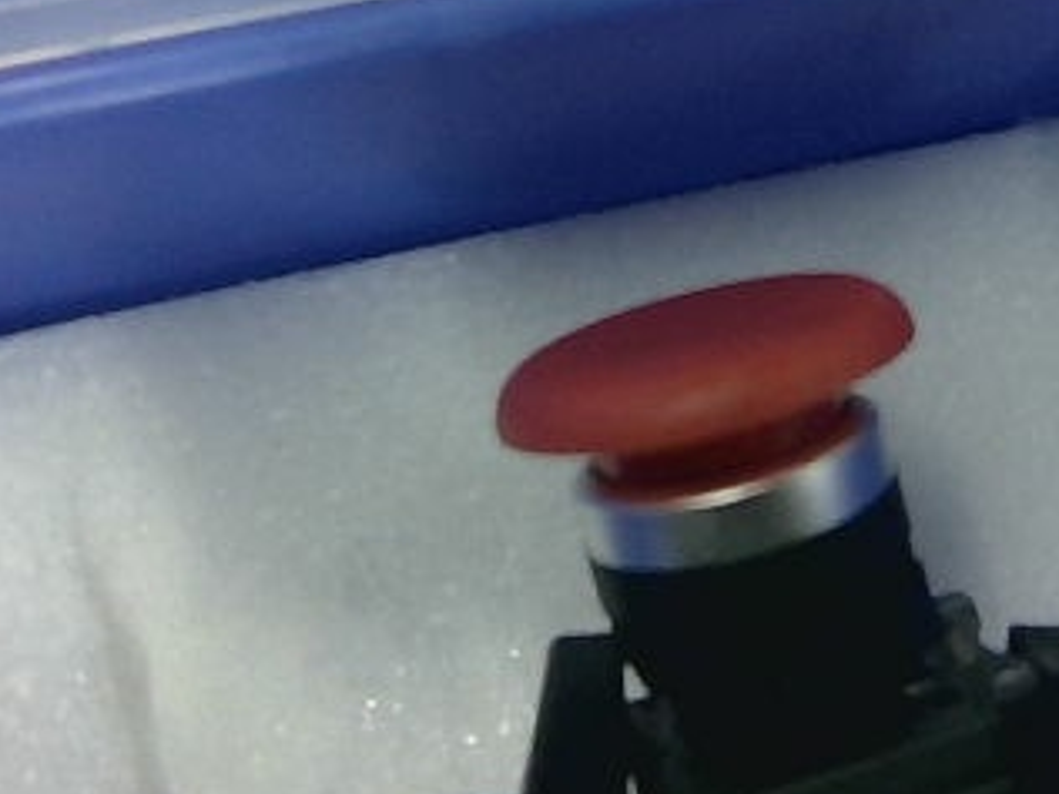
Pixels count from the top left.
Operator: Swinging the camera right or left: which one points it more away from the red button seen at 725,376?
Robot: Left.
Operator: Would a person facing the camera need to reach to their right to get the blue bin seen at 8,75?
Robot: Yes.
